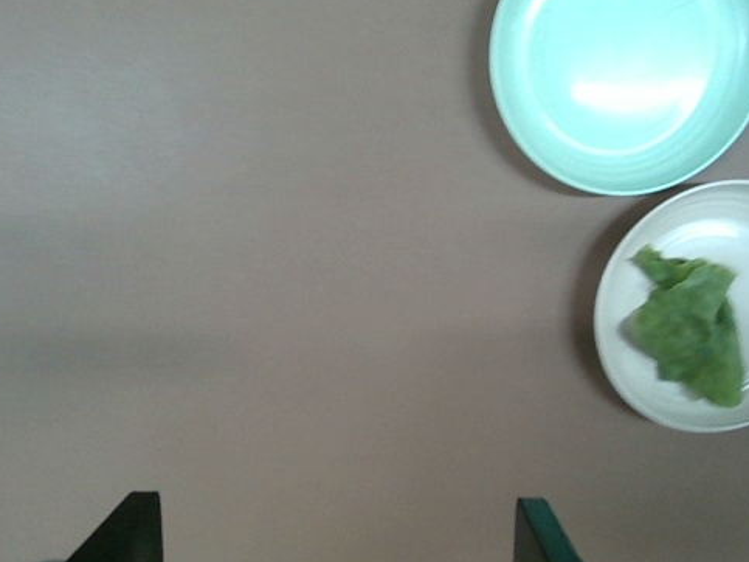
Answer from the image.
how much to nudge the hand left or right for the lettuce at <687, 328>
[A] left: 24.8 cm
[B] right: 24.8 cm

[B] right: 24.8 cm

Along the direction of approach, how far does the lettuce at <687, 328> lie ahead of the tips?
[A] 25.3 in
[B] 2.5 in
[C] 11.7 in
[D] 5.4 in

[C] 11.7 in

